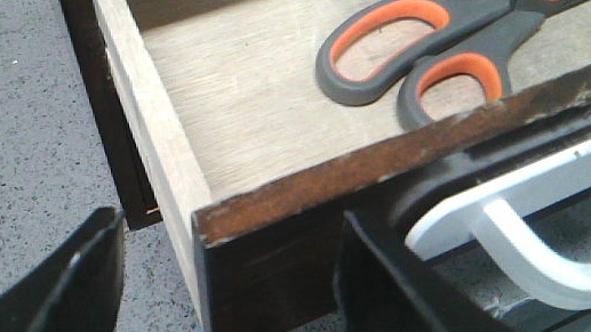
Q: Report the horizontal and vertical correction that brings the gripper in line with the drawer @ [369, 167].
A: right: 0.029 m / up: 0.016 m
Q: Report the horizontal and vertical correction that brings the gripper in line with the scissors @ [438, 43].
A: right: 0.092 m / up: 0.004 m
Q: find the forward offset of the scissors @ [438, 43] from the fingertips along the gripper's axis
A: ~0.140 m
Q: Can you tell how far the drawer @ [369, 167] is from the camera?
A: ~0.116 m
